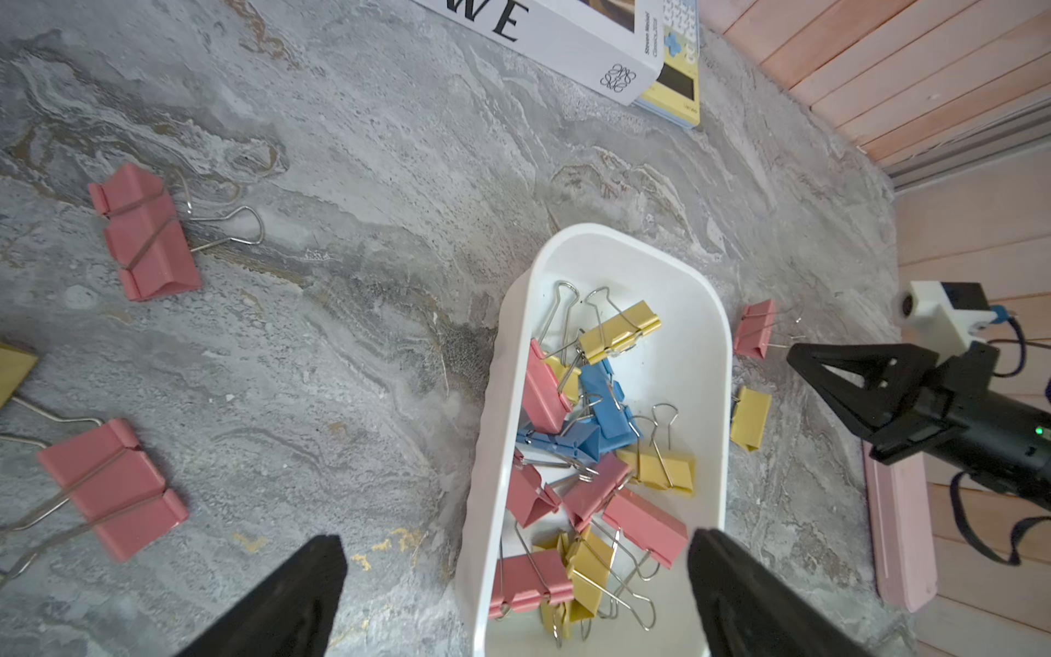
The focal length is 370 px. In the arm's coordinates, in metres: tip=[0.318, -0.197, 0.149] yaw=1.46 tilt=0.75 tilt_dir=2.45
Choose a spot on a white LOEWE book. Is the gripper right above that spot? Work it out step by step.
White LOEWE book: pixel (593, 39)
Spot straight below the gripper: (411, 458)
Gap right in the picture ≈ 0.107 m
Gap up in the picture ≈ 0.265 m
Picture right, in the arm's axes = (cos(yaw), sin(yaw)) = (cos(1.46), sin(1.46)) = (0.111, 0.994)
Picture up, in the arm's axes = (-sin(yaw), cos(yaw)) = (-0.994, 0.111)
Move = gap right × picture right + gap up × picture up = 0.107 × (0.111, 0.994) + 0.265 × (-0.994, 0.111) = (-0.252, 0.136) m
Target = tip + move = (0.318, -0.197) + (-0.252, 0.136) = (0.066, -0.061) m
Distance to move = √((-0.252)² + 0.136²) = 0.286 m
Lined up (within 0.02 m)? 0.286 ≥ 0.02, so no
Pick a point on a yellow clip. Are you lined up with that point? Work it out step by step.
Yellow clip: pixel (753, 402)
Spot straight below the gripper: (411, 458)
Gap right in the picture ≈ 0.306 m
Gap up in the picture ≈ 0.025 m
Picture right, in the arm's axes = (cos(yaw), sin(yaw)) = (cos(1.46), sin(1.46)) = (0.111, 0.994)
Picture up, in the arm's axes = (-sin(yaw), cos(yaw)) = (-0.994, 0.111)
Move = gap right × picture right + gap up × picture up = 0.306 × (0.111, 0.994) + 0.025 × (-0.994, 0.111) = (0.009, 0.307) m
Target = tip + move = (0.318, -0.197) + (0.009, 0.307) = (0.327, 0.110) m
Distance to move = √(0.009² + 0.307²) = 0.307 m
Lined up (within 0.02 m)? 0.307 ≥ 0.02, so no
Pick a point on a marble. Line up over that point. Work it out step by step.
Marble: pixel (410, 151)
Spot straight below the gripper: (411, 458)
Gap right in the picture ≈ -0.007 m
Gap up in the picture ≈ 0.175 m
Picture right, in the arm's axes = (cos(yaw), sin(yaw)) = (cos(1.46), sin(1.46)) = (0.111, 0.994)
Picture up, in the arm's axes = (-sin(yaw), cos(yaw)) = (-0.994, 0.111)
Move = gap right × picture right + gap up × picture up = -0.007 × (0.111, 0.994) + 0.175 × (-0.994, 0.111) = (-0.175, 0.012) m
Target = tip + move = (0.318, -0.197) + (-0.175, 0.012) = (0.143, -0.185) m
Distance to move = √((-0.175)² + 0.012²) = 0.175 m
Already lined up (within 0.02 m)? 0.175 ≥ 0.02, so no
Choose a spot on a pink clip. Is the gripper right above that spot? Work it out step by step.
Pink clip: pixel (651, 528)
Spot straight below the gripper: (411, 458)
Gap right in the picture ≈ 0.151 m
Gap up in the picture ≈ -0.049 m
Picture right, in the arm's axes = (cos(yaw), sin(yaw)) = (cos(1.46), sin(1.46)) = (0.111, 0.994)
Picture up, in the arm's axes = (-sin(yaw), cos(yaw)) = (-0.994, 0.111)
Move = gap right × picture right + gap up × picture up = 0.151 × (0.111, 0.994) + (-0.049) × (-0.994, 0.111) = (0.065, 0.145) m
Target = tip + move = (0.318, -0.197) + (0.065, 0.145) = (0.383, -0.052) m
Distance to move = √(0.065² + 0.145²) = 0.159 m
Lined up (within 0.02 m)? 0.159 ≥ 0.02, so no
